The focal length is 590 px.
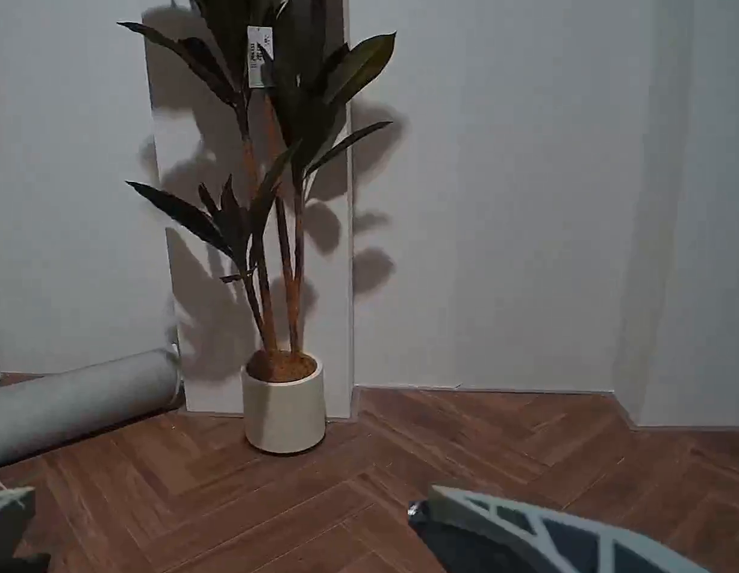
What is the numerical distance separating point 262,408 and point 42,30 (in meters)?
1.257

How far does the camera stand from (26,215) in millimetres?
1715

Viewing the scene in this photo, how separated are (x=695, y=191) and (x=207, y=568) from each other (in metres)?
1.421

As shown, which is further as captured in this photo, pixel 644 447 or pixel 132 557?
pixel 644 447

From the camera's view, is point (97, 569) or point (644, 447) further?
point (644, 447)

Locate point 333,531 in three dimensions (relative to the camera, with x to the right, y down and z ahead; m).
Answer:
(-0.061, 0.526, 1.233)

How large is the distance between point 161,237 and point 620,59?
53.17 inches

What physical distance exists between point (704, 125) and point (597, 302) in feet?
1.839

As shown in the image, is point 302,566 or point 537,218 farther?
point 537,218

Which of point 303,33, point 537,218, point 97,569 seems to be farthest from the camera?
point 537,218

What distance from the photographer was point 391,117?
5.370ft

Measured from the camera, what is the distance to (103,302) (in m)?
1.806

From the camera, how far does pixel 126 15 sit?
1529mm

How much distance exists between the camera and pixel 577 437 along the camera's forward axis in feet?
5.323

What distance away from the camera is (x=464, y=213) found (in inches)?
67.43

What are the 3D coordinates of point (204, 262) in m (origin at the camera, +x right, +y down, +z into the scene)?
(-0.435, -0.074, 1.557)

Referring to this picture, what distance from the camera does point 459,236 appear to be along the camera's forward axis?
68.20 inches

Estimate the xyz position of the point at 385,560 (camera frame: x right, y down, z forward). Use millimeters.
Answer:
(48, 550, 1162)

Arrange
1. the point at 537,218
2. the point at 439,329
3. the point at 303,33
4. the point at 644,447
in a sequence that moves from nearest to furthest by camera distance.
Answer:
the point at 303,33
the point at 644,447
the point at 537,218
the point at 439,329

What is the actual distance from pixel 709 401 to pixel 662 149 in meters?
0.693

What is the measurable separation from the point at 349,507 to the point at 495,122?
1.058 metres

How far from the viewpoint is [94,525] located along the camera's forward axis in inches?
47.52

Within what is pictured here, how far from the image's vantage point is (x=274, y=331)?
62.07 inches
